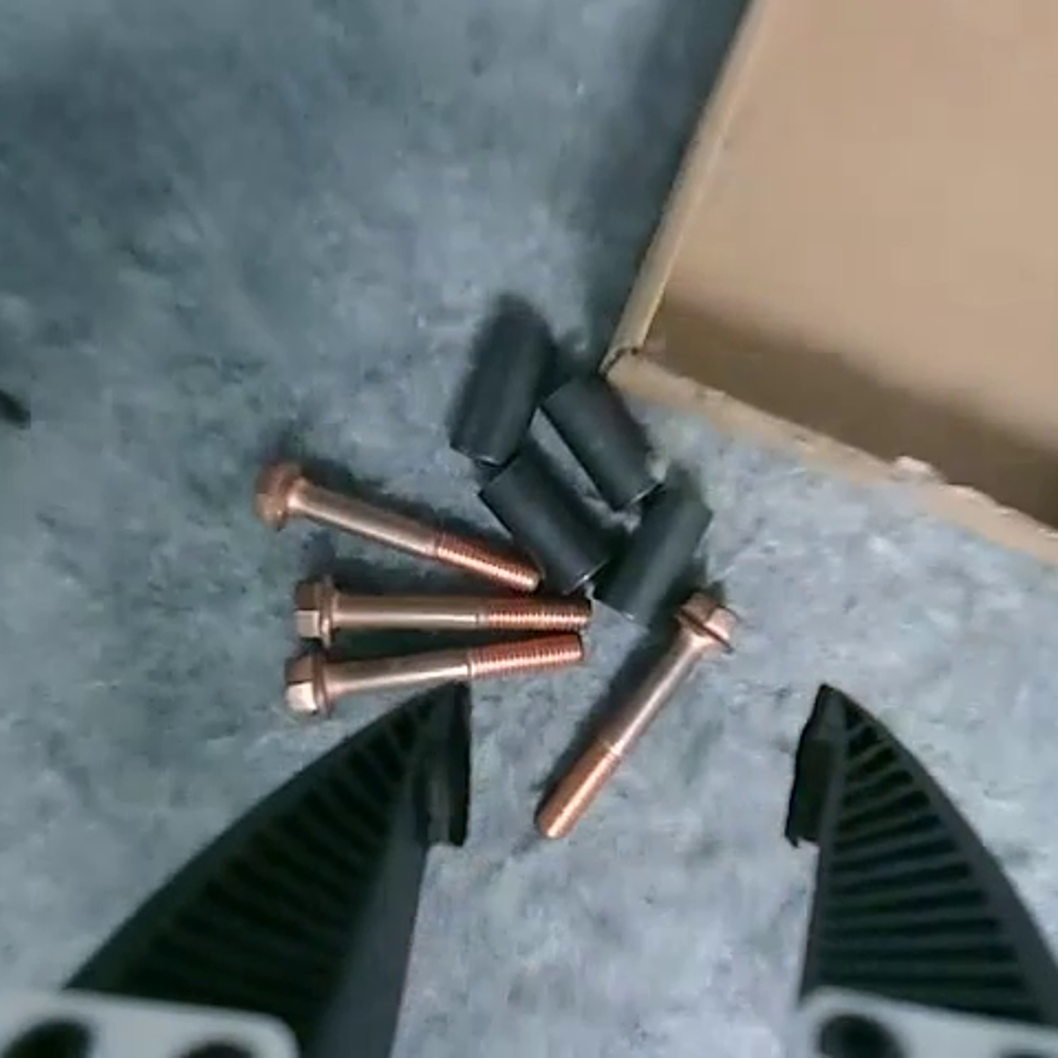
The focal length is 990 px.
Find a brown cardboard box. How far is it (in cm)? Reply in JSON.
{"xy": [929, 203], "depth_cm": 26.3}
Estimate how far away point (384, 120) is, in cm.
25.8
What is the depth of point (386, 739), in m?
0.109
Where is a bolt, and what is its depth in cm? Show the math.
Pixel: (708, 627)
Edges: (557, 837), (721, 607)
Apparent span = sqrt((721 - 557)^2 + (837 - 607)^2) = 282 px
Real span ≈ 7.3 cm
Depth = focal length * real span / apparent span = 990 * 7.3 / 282 = 25.6 cm
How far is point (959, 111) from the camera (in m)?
0.263
